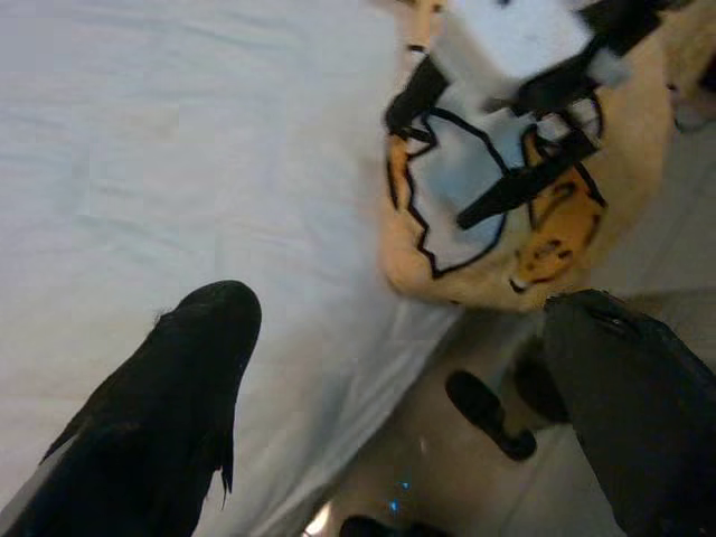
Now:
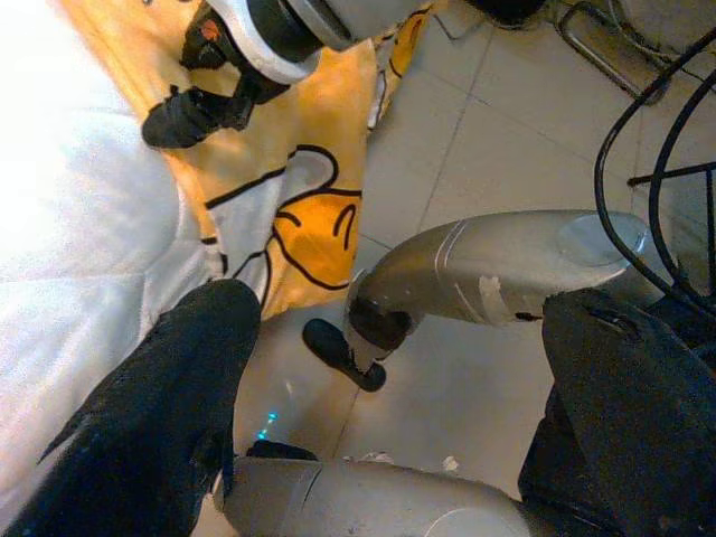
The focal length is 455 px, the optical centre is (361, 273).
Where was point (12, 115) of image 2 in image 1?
[279, 201]
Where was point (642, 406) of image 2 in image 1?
on the gripper
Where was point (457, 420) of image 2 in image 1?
out of view
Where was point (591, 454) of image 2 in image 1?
on the gripper
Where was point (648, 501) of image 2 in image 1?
on the gripper
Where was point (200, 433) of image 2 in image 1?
on the gripper
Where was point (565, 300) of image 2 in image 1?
on the gripper
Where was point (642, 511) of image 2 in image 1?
on the gripper
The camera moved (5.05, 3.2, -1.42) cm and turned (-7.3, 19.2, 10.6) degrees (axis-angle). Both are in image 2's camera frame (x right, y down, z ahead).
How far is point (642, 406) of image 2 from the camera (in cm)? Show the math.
In image 1: it moves with the camera, so can't triangulate
Estimated depth ≈ 6.9 cm
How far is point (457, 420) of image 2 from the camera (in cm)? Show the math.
In image 1: out of view, so can't triangulate
Estimated depth ≈ 92.3 cm
